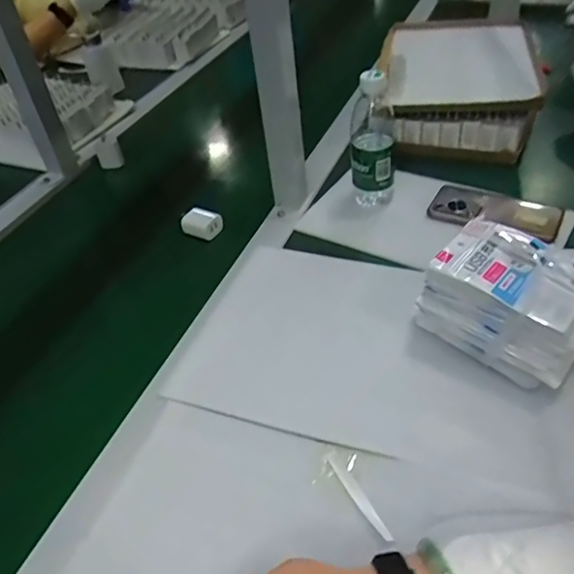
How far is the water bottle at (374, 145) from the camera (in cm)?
76.9
